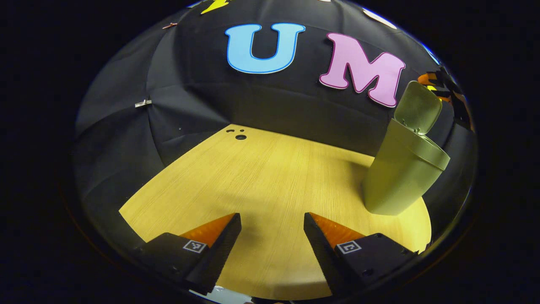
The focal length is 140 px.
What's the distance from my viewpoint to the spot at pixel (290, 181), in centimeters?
42.3cm

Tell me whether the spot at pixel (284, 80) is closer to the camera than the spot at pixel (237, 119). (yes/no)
Yes

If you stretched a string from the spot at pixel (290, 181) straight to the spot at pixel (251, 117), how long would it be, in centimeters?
41.9cm

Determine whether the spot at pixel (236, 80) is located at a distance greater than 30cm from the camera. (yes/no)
Yes

